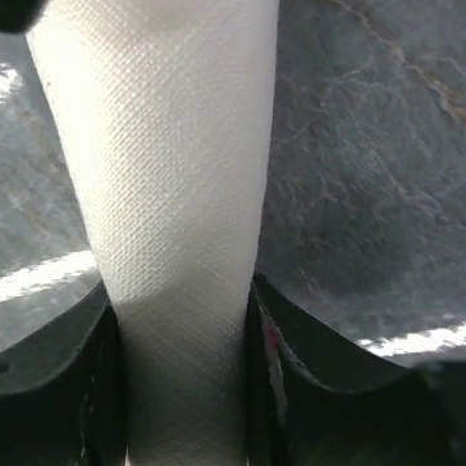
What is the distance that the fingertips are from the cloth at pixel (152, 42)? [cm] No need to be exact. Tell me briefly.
The distance from the fingertips to the cloth at pixel (152, 42) is 8 centimeters.
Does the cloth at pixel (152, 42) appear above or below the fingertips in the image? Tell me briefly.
In the image, the cloth at pixel (152, 42) is above the fingertips.
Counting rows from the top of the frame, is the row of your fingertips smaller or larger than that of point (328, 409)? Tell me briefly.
The row number is smaller for the fingertips.
